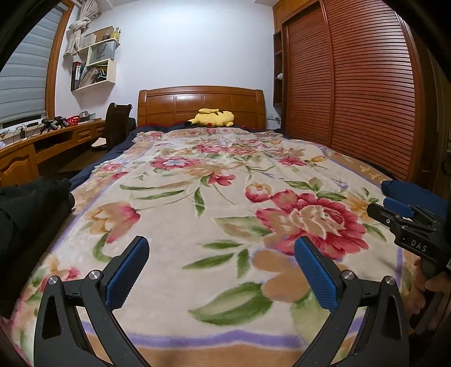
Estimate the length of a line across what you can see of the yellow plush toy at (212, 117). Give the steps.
True size ≈ 34.7 cm
Edges: (194, 117), (234, 119)
Size in the image = √((234 - 194)² + (119 - 117)²) = 40 px
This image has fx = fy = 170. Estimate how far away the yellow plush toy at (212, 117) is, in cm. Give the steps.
Distance from the camera = focal length · true size / size in the image = 170 · 34.7 / 40 = 147.5 cm
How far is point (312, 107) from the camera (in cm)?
107.4
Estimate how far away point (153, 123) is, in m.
1.443
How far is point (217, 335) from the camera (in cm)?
12.4
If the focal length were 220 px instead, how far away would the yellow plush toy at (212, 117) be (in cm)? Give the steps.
Distance from the camera = focal length · true size / size in the image = 220 · 34.7 / 40 = 190.9 cm
